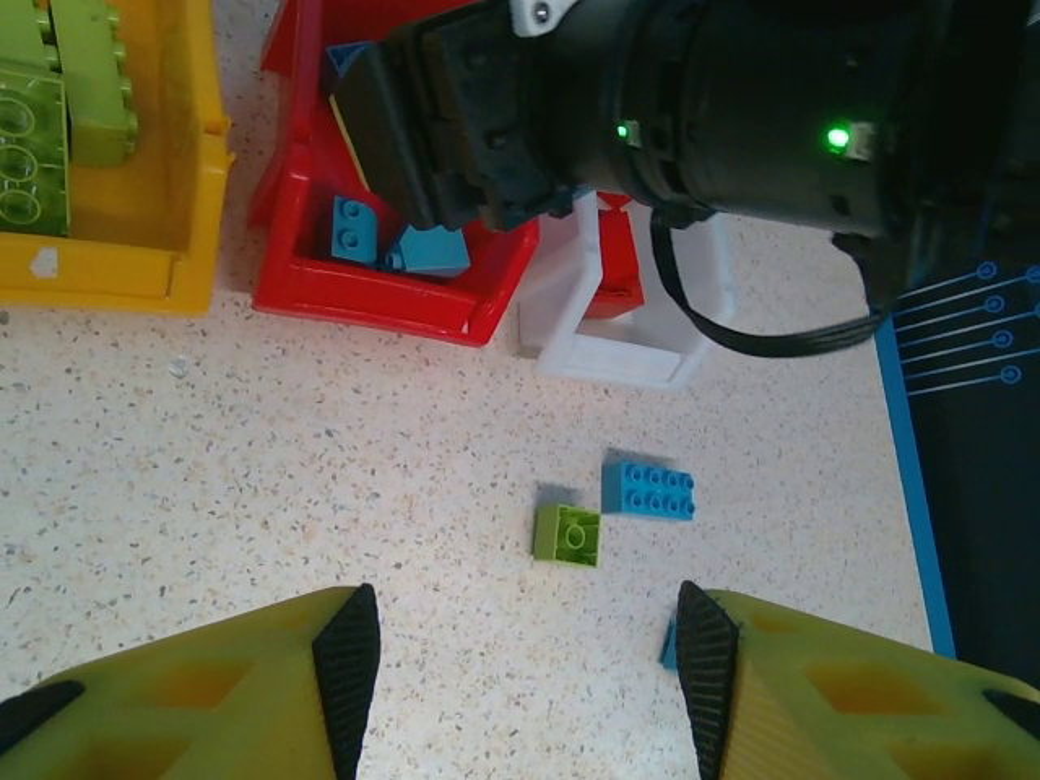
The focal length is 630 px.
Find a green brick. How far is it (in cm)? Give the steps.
Position in the image: (566, 532)
Endpoints: (533, 531), (599, 538)
Size in pixels = √((599 - 533)² + (538 - 531)²) = 66 px
True size ≈ 3.9 cm
Distance from the camera = focal length × true size / size in pixels = 630 × 3.9 / 66 = 37.2 cm
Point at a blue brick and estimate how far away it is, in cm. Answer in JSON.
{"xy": [649, 488], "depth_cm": 40.0}
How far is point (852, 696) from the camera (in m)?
0.069
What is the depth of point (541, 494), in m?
0.375
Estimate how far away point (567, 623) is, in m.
0.366
